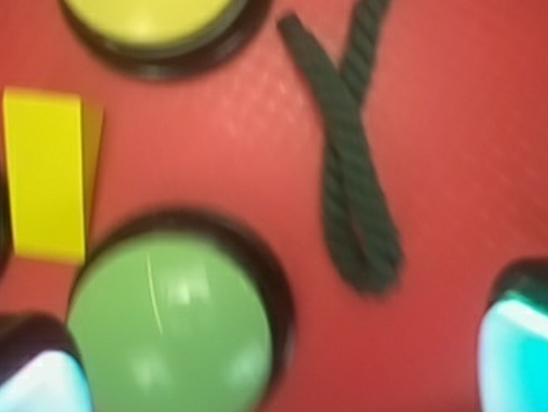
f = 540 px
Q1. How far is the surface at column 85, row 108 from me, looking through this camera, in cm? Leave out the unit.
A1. 20.3

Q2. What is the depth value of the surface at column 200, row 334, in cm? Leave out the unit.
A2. 19.1

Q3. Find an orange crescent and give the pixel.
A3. Not in this picture

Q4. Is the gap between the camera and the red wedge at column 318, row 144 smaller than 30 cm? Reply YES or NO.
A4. Not visible

